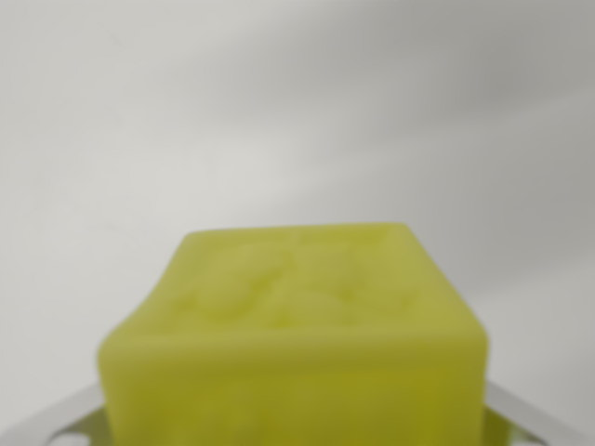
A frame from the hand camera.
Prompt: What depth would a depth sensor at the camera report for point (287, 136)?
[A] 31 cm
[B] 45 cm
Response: [A]

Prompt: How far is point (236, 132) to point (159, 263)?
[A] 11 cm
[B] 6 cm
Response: [A]

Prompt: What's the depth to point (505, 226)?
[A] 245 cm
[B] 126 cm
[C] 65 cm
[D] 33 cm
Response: [D]

